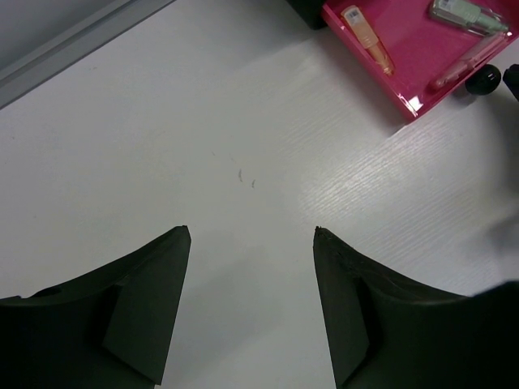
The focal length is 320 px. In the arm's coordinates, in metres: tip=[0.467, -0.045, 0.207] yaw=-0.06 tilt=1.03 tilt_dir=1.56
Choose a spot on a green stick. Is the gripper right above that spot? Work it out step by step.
Green stick: at (466, 14)
Spot straight below the gripper: (269, 241)
Offset right in the picture ≈ 0.211 m
Offset up in the picture ≈ 0.232 m
Picture right, in the arm's axes = (cos(yaw), sin(yaw)) = (cos(-0.06), sin(-0.06)) = (0.998, -0.060)
Picture up, in the arm's axes = (-sin(yaw), cos(yaw)) = (0.060, 0.998)
Move = offset right · picture right + offset up · picture up = 0.211 · (0.998, -0.060) + 0.232 · (0.060, 0.998) = (0.224, 0.219) m
Goal = tip + move = (0.467, -0.045) + (0.224, 0.219) = (0.691, 0.174) m
Distance to move = √(0.224² + 0.219²) = 0.313 m
Lined up (within 0.02 m)? 0.313 ≥ 0.02, so no
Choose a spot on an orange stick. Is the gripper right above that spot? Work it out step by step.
Orange stick: at (366, 36)
Spot straight below the gripper: (269, 241)
Offset right in the picture ≈ 0.106 m
Offset up in the picture ≈ 0.210 m
Picture right, in the arm's axes = (cos(yaw), sin(yaw)) = (cos(-0.06), sin(-0.06)) = (0.998, -0.060)
Picture up, in the arm's axes = (-sin(yaw), cos(yaw)) = (0.060, 0.998)
Move = offset right · picture right + offset up · picture up = 0.106 · (0.998, -0.060) + 0.210 · (0.060, 0.998) = (0.118, 0.203) m
Goal = tip + move = (0.467, -0.045) + (0.118, 0.203) = (0.585, 0.158) m
Distance to move = √(0.118² + 0.203²) = 0.235 m
Lined up (within 0.02 m)? 0.235 ≥ 0.02, so no
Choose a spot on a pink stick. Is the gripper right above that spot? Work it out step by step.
Pink stick: at (466, 66)
Spot straight below the gripper: (269, 241)
Offset right in the picture ≈ 0.204 m
Offset up in the picture ≈ 0.174 m
Picture right, in the arm's axes = (cos(yaw), sin(yaw)) = (cos(-0.06), sin(-0.06)) = (0.998, -0.060)
Picture up, in the arm's axes = (-sin(yaw), cos(yaw)) = (0.060, 0.998)
Move = offset right · picture right + offset up · picture up = 0.204 · (0.998, -0.060) + 0.174 · (0.060, 0.998) = (0.214, 0.161) m
Goal = tip + move = (0.467, -0.045) + (0.214, 0.161) = (0.681, 0.116) m
Distance to move = √(0.214² + 0.161²) = 0.268 m
Lined up (within 0.02 m)? 0.268 ≥ 0.02, so no
